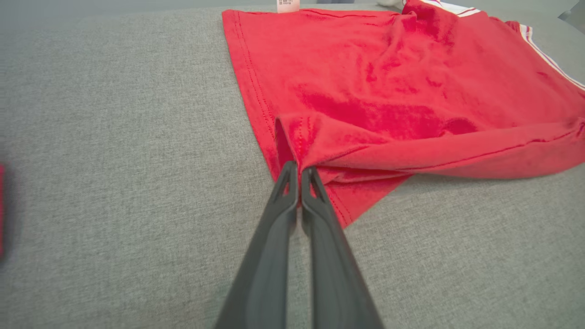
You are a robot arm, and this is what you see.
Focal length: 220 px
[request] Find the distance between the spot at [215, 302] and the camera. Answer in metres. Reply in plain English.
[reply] Relative to the camera, the spot at [215, 302] sits at a depth of 0.116 metres.
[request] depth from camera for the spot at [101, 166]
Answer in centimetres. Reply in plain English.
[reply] Seen from the camera, the spot at [101, 166] lies at a depth of 13.9 centimetres.
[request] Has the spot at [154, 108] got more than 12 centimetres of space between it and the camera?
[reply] Yes
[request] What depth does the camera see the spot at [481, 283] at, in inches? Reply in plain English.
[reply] Seen from the camera, the spot at [481, 283] lies at a depth of 5.4 inches.
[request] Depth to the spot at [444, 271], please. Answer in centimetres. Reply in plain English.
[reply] The z-distance from the camera to the spot at [444, 271] is 13.7 centimetres.
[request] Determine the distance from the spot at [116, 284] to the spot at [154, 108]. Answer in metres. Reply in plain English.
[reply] As the crow flies, the spot at [116, 284] to the spot at [154, 108] is 0.115 metres.
